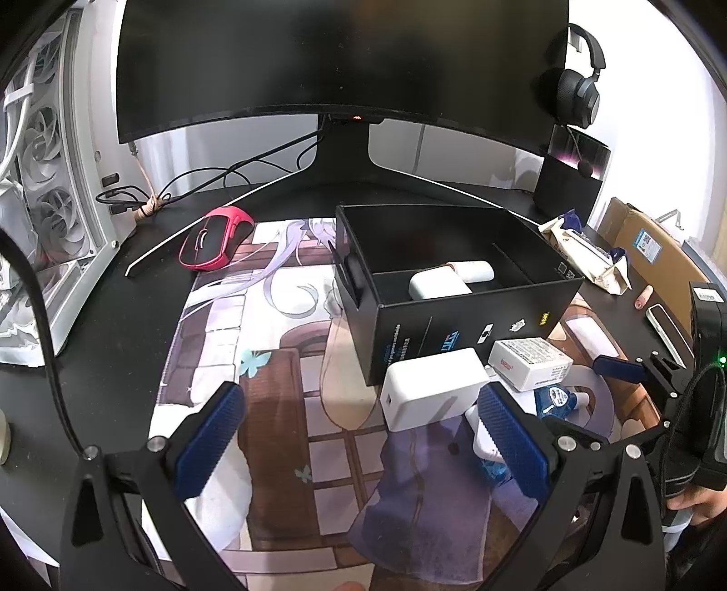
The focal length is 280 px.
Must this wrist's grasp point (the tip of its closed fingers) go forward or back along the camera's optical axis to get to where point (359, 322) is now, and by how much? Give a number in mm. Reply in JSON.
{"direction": "forward", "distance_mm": 42}

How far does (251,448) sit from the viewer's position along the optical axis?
5.49 inches

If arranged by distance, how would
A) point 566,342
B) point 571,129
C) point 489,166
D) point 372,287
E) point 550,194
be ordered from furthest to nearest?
point 489,166, point 550,194, point 571,129, point 566,342, point 372,287

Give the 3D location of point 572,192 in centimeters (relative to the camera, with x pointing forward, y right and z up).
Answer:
(38.7, 40.0, 20.7)

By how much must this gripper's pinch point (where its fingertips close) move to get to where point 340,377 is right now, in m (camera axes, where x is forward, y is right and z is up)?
(0.052, -0.014, -0.016)

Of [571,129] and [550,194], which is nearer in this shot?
[571,129]

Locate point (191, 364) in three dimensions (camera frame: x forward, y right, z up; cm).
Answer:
(17.7, -12.6, -4.6)

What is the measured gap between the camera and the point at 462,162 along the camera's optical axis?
517 mm

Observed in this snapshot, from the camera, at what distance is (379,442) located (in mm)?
150

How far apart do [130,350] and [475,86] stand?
46.9 cm

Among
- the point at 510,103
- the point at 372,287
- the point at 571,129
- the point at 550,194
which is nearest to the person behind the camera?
the point at 372,287

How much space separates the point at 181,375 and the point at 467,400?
19.5cm

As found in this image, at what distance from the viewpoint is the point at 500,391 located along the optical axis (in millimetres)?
96

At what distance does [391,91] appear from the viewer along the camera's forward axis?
250 mm

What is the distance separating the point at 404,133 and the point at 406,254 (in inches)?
13.22

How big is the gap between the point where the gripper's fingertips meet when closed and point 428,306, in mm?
47

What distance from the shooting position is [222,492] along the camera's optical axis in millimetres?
115

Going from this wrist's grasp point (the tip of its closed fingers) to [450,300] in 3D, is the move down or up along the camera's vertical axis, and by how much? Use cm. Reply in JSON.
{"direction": "up", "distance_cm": 3.6}

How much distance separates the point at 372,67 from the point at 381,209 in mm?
184

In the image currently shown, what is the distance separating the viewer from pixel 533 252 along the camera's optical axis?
0.717 feet

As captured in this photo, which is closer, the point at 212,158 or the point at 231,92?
the point at 231,92

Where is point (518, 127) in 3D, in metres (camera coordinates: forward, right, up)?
(0.293, 0.224, 0.248)

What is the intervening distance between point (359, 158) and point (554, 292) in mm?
391

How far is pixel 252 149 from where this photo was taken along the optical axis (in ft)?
1.43

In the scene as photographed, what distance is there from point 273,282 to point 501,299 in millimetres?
192

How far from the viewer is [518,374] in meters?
0.16

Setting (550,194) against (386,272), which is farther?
(550,194)
